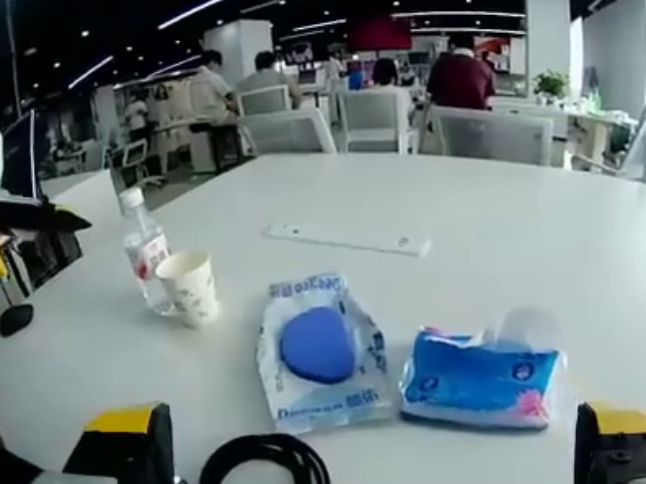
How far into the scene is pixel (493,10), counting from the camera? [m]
It's about 4.42 m away.
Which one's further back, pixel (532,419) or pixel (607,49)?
I'd go with pixel (607,49).
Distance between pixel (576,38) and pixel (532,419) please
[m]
It's about 5.89 m.
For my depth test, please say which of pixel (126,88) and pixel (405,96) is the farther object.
Pixel (126,88) lies farther out.
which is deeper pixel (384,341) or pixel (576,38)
Pixel (576,38) is further.
